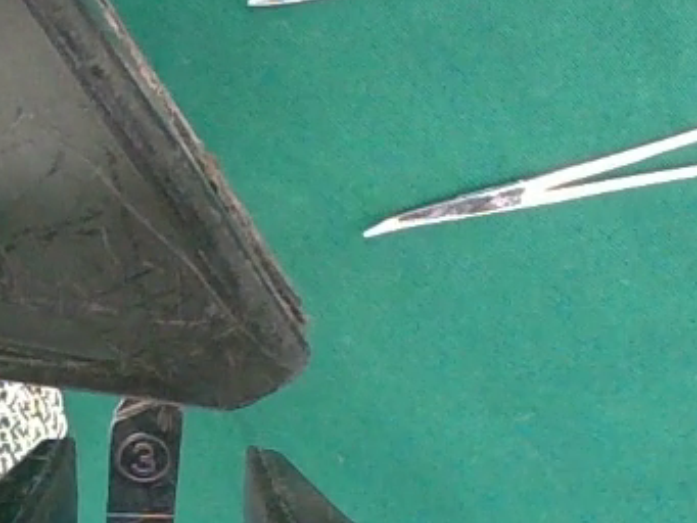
The surface at 469,162 or the surface at 215,248: which one is nearer the camera? Format: JSON
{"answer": "surface at 215,248"}
Depth estimate for the surface at 501,199, please. Give it in meters. Format: JSON
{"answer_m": 0.242}
Find the distance between the surface at 215,248 and the surface at 501,199. Give it in meters. Format: JSON
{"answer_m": 0.158}
How far do you reckon the surface at 630,78 is from the surface at 469,162? Give it in meters. Format: JSON
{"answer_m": 0.040}
Q: distance between the surface at 160,39 and the surface at 401,43? Give it in meters. Format: JSON
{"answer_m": 0.061}
Give me the depth of the surface at 160,39. Give it in meters. Format: JSON
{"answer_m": 0.230}
does the camera sit more than 0.1 m from the surface at 401,43
Format: JSON
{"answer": true}
